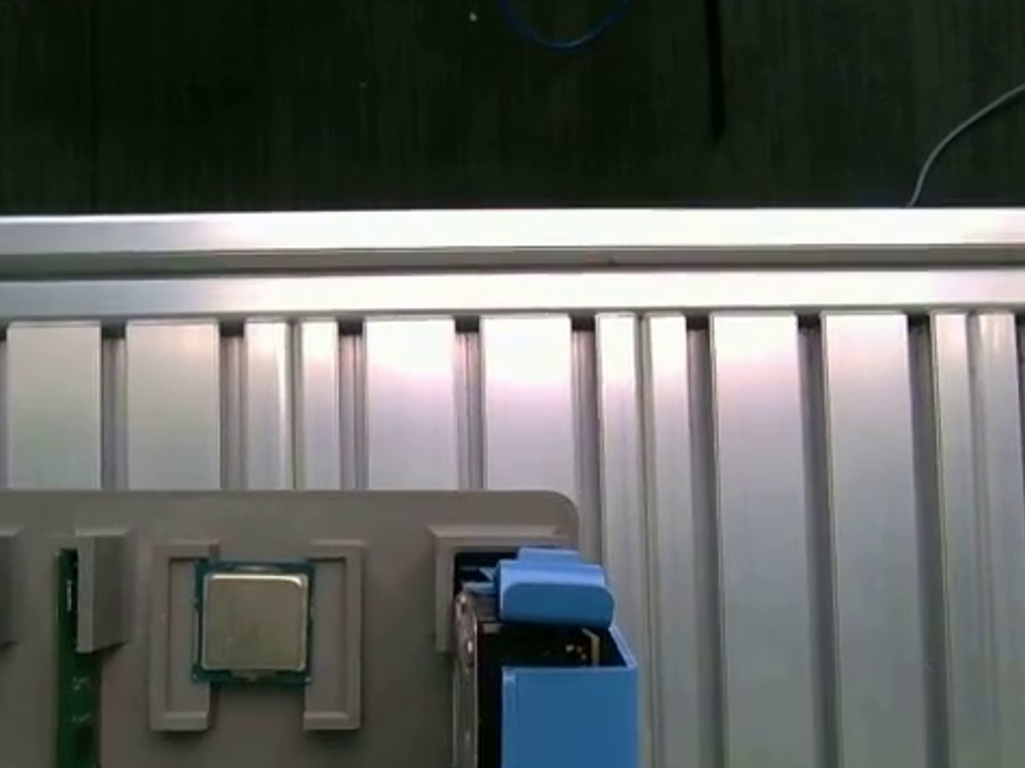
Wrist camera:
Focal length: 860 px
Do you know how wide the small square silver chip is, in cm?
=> About 3.3cm
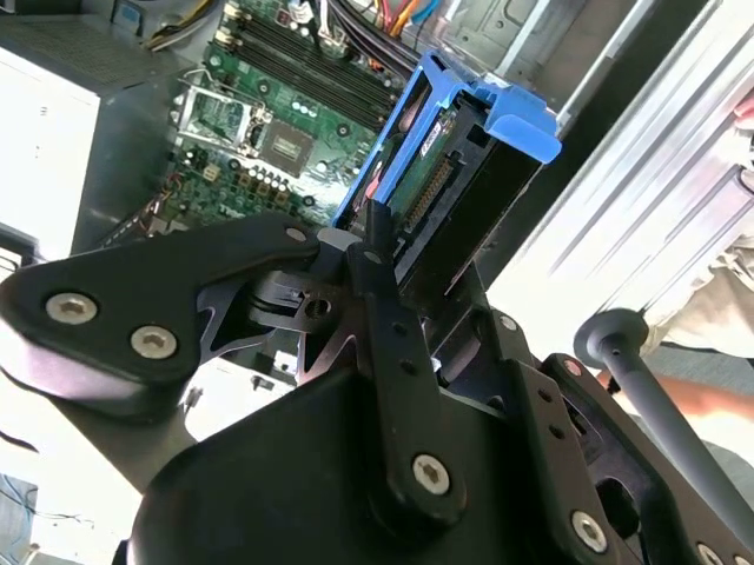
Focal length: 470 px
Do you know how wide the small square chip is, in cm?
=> About 4.3cm
